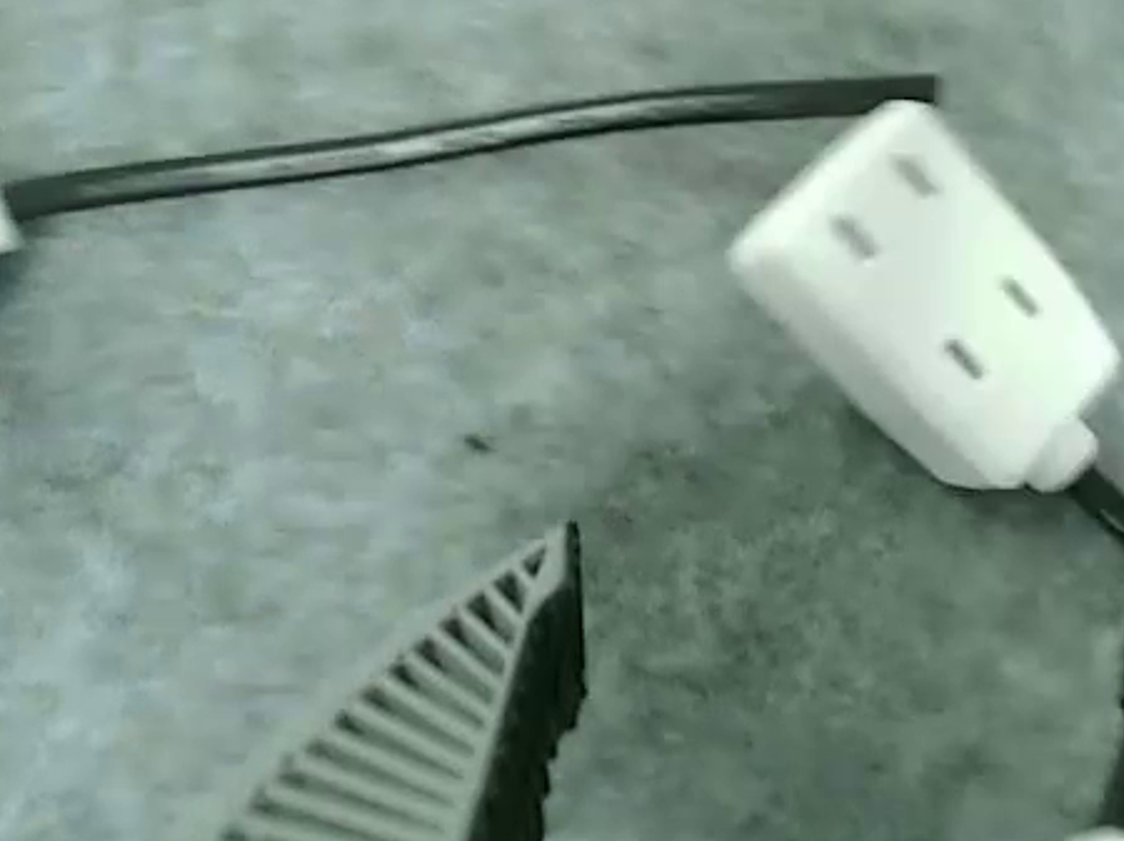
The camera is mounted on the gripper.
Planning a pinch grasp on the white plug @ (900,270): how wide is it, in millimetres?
Around 32 millimetres across.
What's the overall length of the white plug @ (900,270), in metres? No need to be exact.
Looks like 0.05 metres.
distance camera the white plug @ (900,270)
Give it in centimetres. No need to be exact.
It's roughly 14 centimetres from the lens.
